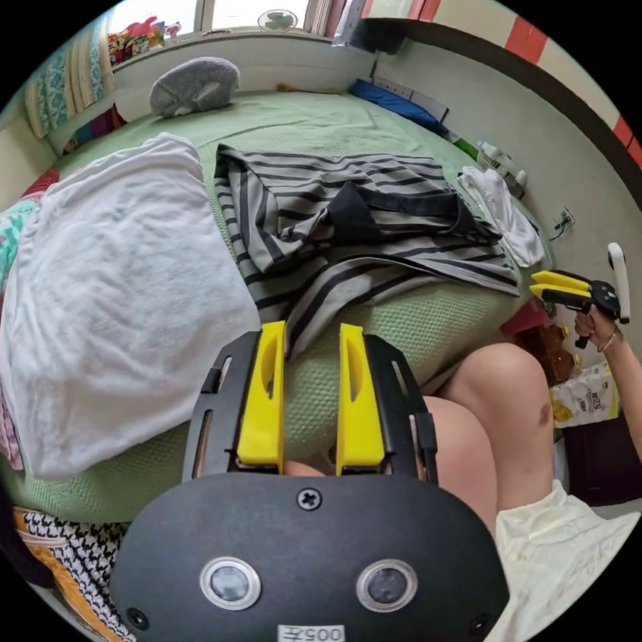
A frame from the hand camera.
Comparing the point at [391, 337] with the point at [303, 168], the object at greater depth is the point at [303, 168].
Comparing the point at [262, 216] with the point at [183, 269], the object at greater depth is the point at [262, 216].
Comparing the point at [213, 464] with the point at [384, 334], the object at greater depth is the point at [384, 334].
